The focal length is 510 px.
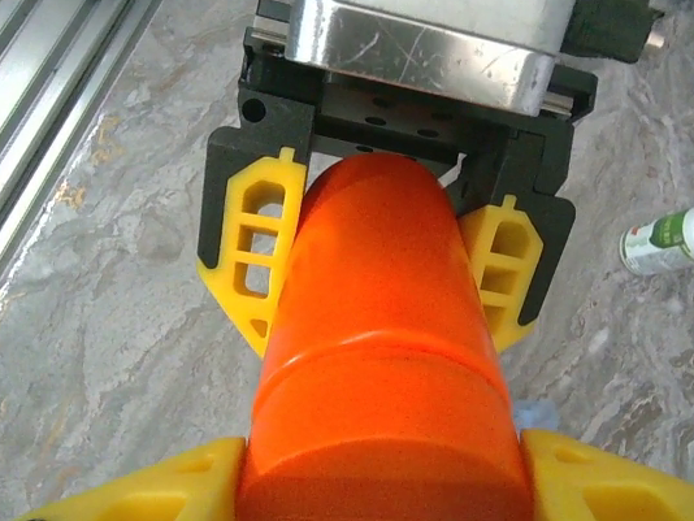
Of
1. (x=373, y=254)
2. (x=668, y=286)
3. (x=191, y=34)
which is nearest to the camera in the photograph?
(x=373, y=254)

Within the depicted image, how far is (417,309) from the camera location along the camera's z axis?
0.304 ft

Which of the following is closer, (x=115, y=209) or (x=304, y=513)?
(x=304, y=513)

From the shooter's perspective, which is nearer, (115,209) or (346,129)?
(346,129)

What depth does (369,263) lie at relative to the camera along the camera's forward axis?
103 millimetres

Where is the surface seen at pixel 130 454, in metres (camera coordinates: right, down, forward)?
(-0.134, 0.120, 0.317)

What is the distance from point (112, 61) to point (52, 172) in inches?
3.59

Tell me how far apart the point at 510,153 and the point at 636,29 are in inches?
2.18

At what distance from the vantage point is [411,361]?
0.262 feet

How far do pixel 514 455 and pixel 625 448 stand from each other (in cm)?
44.9

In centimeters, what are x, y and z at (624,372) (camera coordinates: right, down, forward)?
(25.8, 10.4, 45.4)

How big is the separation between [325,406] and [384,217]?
0.179ft

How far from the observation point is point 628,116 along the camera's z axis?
0.52 metres

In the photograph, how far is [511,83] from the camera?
7.7 cm

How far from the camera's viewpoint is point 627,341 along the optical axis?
1.518ft

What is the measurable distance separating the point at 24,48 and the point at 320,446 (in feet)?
1.26

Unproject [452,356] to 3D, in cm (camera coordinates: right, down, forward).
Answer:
(1.8, 1.6, 8.6)

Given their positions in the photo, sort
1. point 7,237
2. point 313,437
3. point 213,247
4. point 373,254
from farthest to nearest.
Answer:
point 7,237
point 213,247
point 373,254
point 313,437

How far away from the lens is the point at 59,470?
0.30 metres

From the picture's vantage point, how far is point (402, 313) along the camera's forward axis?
3.57 inches

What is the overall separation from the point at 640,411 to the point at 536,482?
463 millimetres

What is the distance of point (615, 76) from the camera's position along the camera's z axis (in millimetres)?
530

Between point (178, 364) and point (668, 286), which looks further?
point (668, 286)
